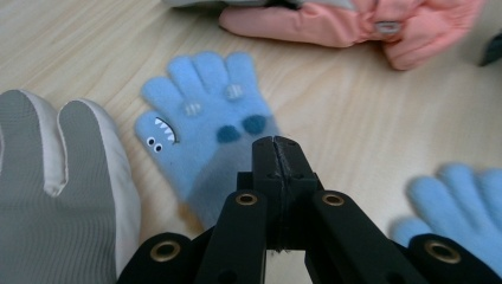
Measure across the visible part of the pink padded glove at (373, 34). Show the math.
Physical span ≈ 14.3 cm
Edges: (239, 34), (463, 34)
Span in pixels = 463 - 239 = 224 px
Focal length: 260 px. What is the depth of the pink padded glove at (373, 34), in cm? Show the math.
Depth = focal length · physical span / span in pixels = 260 · 14.3 / 224 = 16.6 cm
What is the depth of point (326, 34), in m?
0.172
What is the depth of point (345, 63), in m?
0.189
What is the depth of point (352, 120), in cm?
16.8
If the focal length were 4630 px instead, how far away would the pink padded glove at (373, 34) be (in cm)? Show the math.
Depth = focal length · physical span / span in pixels = 4630 · 14.3 / 224 = 295.6 cm
